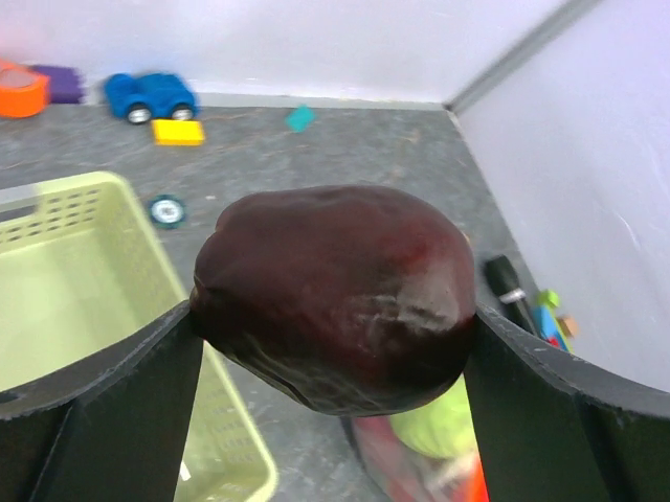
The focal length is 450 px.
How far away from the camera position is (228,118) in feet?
1.876

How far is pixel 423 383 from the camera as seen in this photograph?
111 mm

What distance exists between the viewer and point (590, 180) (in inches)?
29.36

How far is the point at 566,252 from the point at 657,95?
0.278 m

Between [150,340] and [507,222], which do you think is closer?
[150,340]

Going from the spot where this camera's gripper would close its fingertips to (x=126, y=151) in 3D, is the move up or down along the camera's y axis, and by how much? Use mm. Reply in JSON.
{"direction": "up", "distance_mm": 125}

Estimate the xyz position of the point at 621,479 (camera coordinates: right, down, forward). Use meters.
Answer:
(0.041, 0.032, 0.063)

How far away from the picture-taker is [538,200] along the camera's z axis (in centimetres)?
81.7

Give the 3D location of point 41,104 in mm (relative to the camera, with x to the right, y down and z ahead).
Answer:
(-285, -143, 438)

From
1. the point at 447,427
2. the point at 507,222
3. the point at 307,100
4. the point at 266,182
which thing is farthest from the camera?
the point at 507,222

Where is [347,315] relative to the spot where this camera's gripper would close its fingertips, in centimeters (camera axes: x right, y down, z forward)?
(0.3, -0.4, -4.7)

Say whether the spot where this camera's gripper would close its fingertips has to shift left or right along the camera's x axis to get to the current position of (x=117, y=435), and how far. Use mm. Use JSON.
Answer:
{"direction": "left", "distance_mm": 41}

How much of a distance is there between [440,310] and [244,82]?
55.6 centimetres

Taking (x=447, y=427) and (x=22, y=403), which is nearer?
(x=22, y=403)

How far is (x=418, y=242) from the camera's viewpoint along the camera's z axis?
0.109 m

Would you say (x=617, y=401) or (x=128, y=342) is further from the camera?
(x=128, y=342)

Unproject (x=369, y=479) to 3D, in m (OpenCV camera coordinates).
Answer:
(0.037, 0.248, 0.488)

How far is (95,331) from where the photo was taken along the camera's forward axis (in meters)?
0.399

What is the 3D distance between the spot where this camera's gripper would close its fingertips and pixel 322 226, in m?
0.045

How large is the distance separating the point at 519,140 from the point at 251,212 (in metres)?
0.814

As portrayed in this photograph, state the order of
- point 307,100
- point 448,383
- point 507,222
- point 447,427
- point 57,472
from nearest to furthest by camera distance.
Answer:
1. point 57,472
2. point 448,383
3. point 447,427
4. point 307,100
5. point 507,222

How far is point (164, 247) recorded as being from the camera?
0.464m

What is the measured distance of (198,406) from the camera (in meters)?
0.407

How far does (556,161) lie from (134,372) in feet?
2.724

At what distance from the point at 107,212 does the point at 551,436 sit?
410 mm

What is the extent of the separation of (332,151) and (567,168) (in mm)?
420

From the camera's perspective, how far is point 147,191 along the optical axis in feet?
1.564
